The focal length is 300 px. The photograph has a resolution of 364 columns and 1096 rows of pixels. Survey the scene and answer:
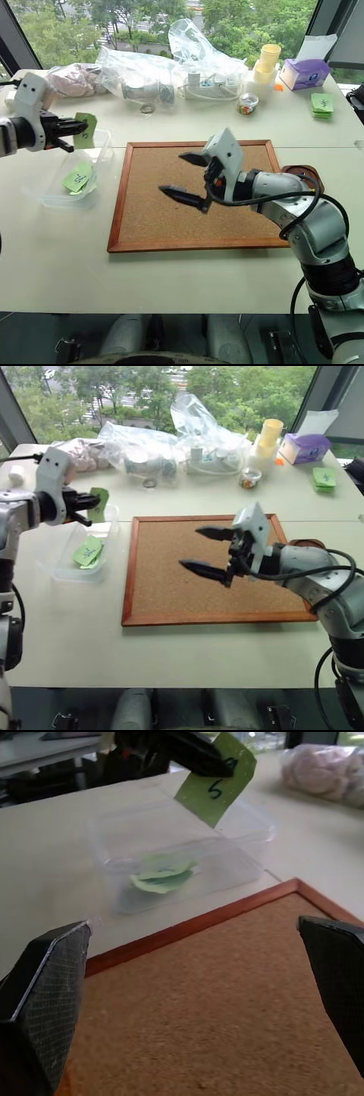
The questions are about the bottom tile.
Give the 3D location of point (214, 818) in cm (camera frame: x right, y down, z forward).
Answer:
(3.6, -10.4, 32.4)

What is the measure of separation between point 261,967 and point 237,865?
5.46 inches

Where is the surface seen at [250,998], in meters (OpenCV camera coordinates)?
(0.051, 0.063, 0.225)

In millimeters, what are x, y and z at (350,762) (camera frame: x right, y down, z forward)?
(260, -235, 463)

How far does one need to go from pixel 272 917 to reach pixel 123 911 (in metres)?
0.152

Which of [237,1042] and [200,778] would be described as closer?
[237,1042]

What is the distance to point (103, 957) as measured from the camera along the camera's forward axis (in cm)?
25.7

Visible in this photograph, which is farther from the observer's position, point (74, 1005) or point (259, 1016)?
point (259, 1016)

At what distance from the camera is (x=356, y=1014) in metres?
0.072

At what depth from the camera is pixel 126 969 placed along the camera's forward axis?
0.813 feet

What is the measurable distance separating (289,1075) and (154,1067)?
8.2cm

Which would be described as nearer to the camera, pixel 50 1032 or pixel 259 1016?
pixel 50 1032

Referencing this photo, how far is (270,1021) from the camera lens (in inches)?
8.23

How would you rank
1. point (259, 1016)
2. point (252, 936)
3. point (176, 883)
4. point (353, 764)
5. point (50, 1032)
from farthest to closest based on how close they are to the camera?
point (353, 764) > point (176, 883) > point (252, 936) > point (259, 1016) > point (50, 1032)

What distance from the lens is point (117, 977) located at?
24.1 centimetres

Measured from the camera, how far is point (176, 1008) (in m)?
0.218

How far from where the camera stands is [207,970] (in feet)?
0.806

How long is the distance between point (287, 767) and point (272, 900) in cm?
37.3

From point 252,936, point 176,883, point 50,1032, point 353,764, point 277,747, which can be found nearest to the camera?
point 50,1032

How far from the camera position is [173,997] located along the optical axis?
0.740ft

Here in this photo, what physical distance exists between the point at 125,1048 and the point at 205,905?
0.546 ft

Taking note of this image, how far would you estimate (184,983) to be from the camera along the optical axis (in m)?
0.236

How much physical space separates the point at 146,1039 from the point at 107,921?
13.8 centimetres
